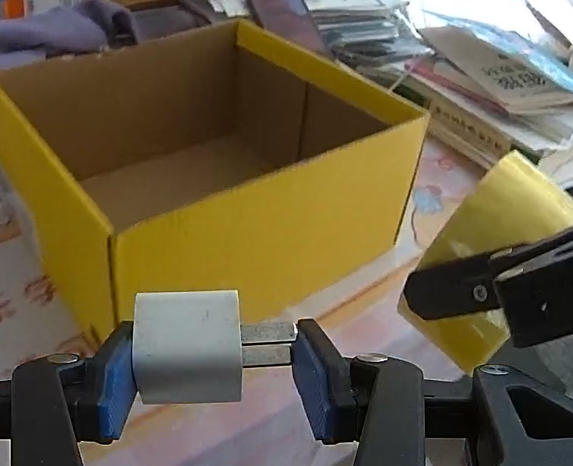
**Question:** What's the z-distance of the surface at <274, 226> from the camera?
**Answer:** The surface at <274, 226> sits 0.317 metres from the camera.

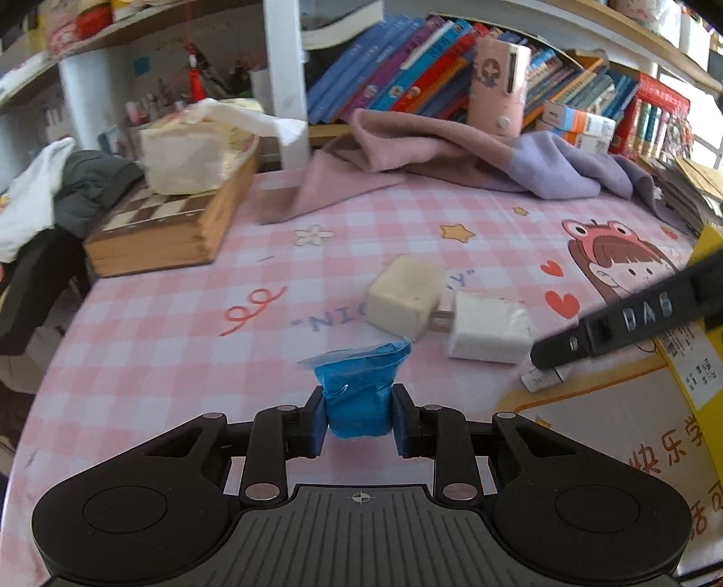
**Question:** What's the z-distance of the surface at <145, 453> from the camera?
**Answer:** The surface at <145, 453> sits 0.067 metres from the camera.

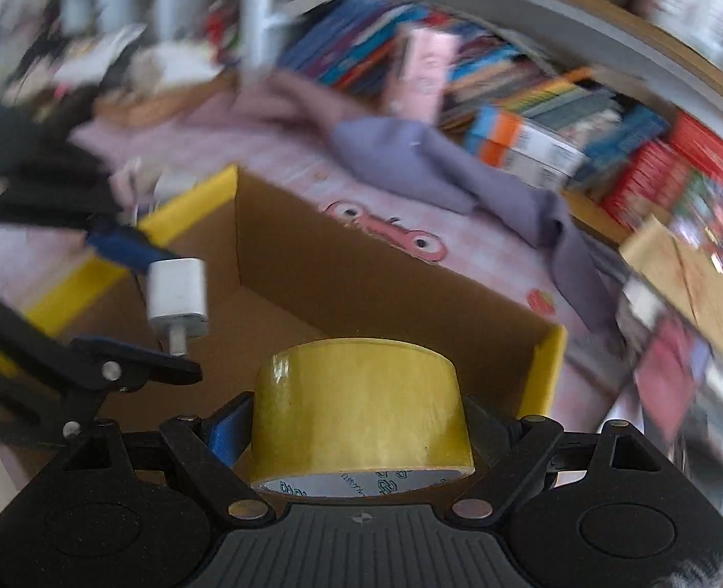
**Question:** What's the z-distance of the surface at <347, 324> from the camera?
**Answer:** The surface at <347, 324> sits 0.282 metres from the camera.

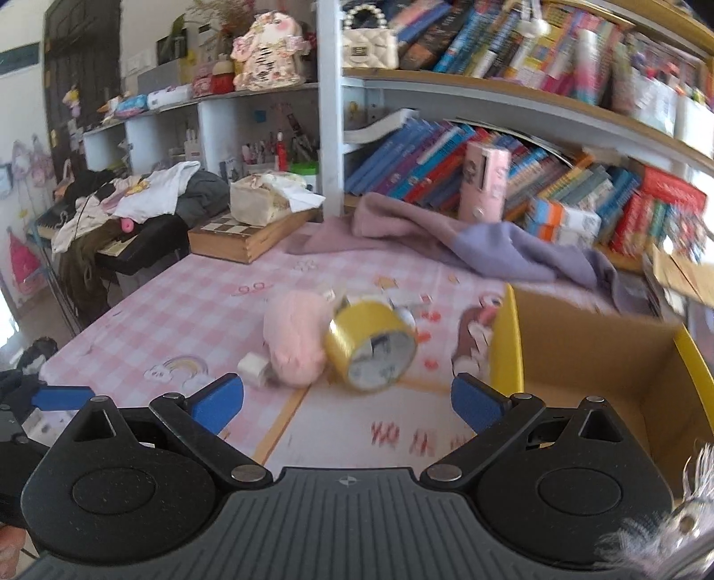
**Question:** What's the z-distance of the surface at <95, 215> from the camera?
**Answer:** The surface at <95, 215> sits 0.679 metres from the camera.

